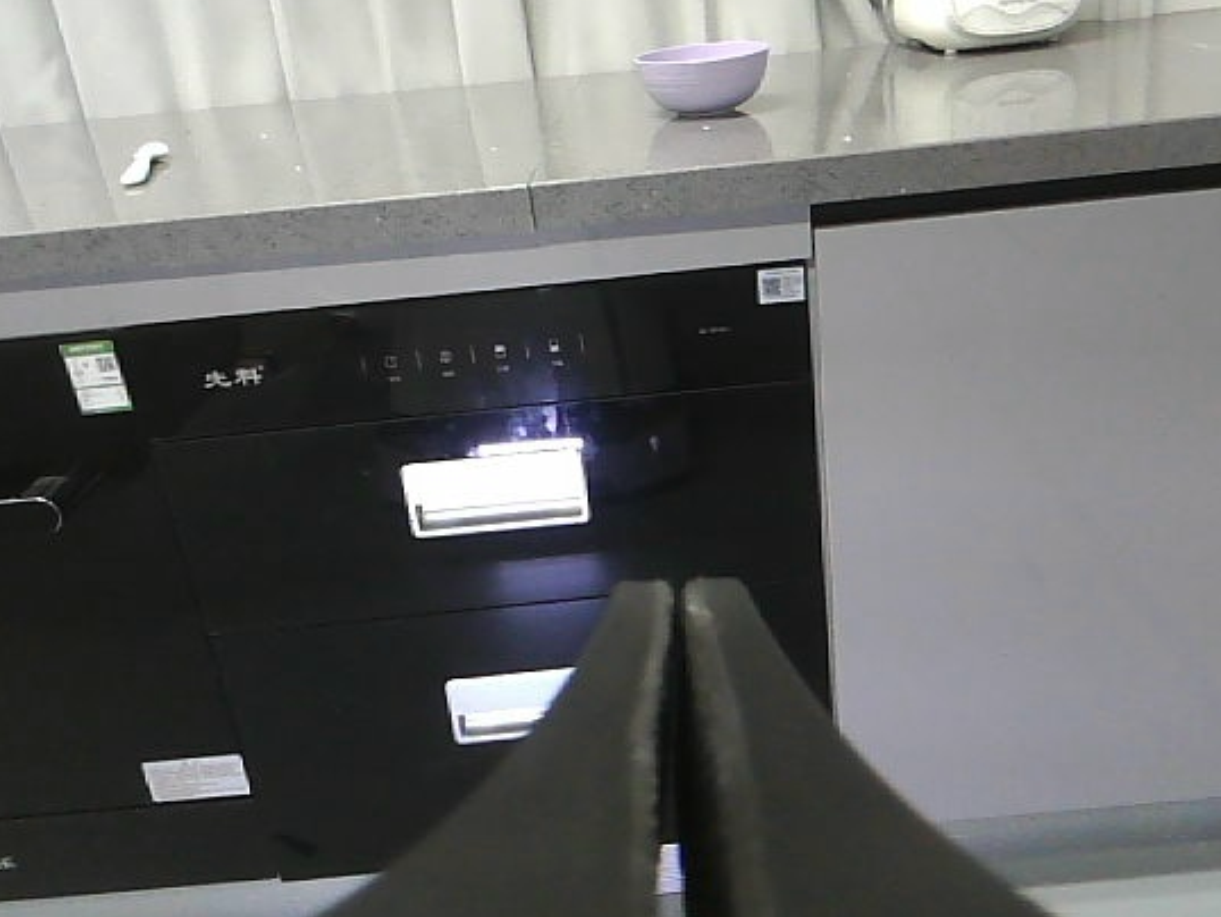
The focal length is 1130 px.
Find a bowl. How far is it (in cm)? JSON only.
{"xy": [693, 78], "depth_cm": 106.0}
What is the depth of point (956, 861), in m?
0.07
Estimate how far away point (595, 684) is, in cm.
9.4
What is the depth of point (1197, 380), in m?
0.99
